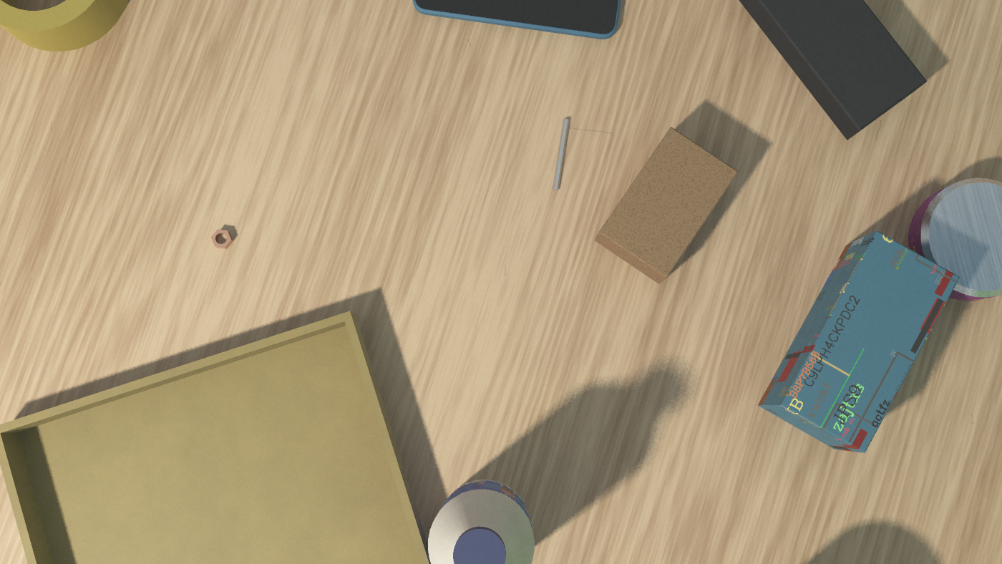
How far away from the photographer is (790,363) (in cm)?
82.2

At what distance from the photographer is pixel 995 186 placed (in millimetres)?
833

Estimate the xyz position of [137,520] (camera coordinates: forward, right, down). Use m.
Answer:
(0.840, -0.258, 0.170)

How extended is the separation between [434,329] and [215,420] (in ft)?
0.56

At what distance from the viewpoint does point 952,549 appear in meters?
0.84

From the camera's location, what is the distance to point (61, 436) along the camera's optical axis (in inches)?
33.34

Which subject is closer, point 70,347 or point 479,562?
point 479,562

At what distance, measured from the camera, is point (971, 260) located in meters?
0.83

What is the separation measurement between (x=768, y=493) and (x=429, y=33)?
1.368ft

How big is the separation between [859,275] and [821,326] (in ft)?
0.14

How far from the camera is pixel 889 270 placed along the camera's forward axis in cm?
78.8

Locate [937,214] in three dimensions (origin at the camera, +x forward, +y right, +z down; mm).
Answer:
(831, 306, -47)

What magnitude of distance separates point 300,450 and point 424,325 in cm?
12.6

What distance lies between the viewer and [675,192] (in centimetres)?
82.5

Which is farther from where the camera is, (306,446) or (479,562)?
(306,446)

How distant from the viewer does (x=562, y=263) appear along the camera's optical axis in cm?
86.3

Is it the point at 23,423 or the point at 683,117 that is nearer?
the point at 23,423
